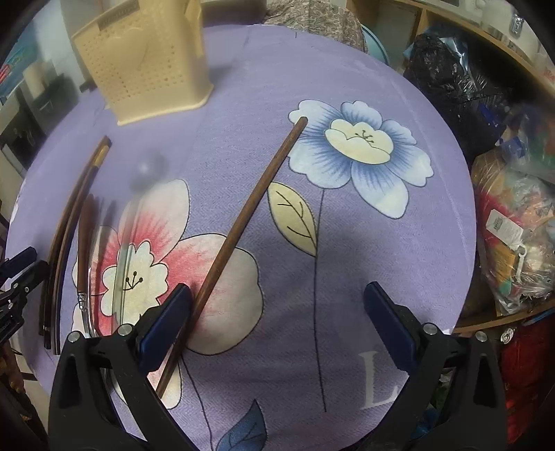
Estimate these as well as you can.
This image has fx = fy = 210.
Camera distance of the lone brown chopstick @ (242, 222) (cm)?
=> 13.6 centimeters.
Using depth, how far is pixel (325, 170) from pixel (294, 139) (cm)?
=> 4.1 centimeters.
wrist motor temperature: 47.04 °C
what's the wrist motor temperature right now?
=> the wrist motor is at 47.04 °C.
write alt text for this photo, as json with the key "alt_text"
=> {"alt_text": "robot gripper above a floral tablecloth with wooden sticks and utensils on it"}
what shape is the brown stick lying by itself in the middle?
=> it's long, thin and straight.
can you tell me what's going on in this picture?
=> a black two-fingered gripper is reaching over a table with a flowery cloth, with some brown sticks and cutlery laid out on it.
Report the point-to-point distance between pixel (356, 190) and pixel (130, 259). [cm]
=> 17.1 centimeters.
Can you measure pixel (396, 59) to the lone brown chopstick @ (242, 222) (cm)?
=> 114.7 centimeters.
